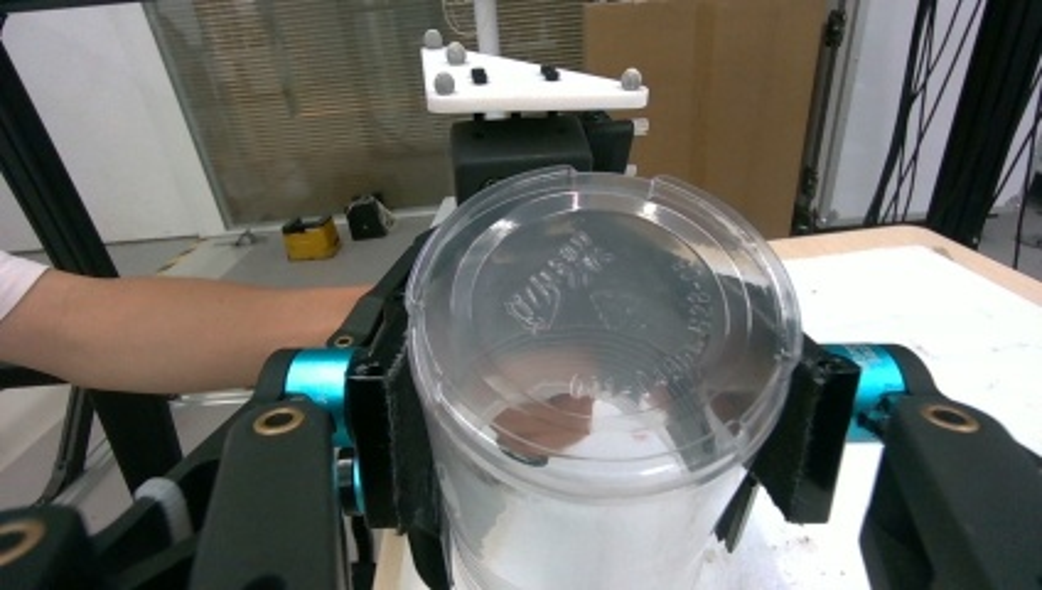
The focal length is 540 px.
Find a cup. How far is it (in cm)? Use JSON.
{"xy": [605, 338], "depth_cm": 7.3}
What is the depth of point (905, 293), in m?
0.471
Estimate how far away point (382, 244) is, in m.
2.248
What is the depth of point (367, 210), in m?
2.308
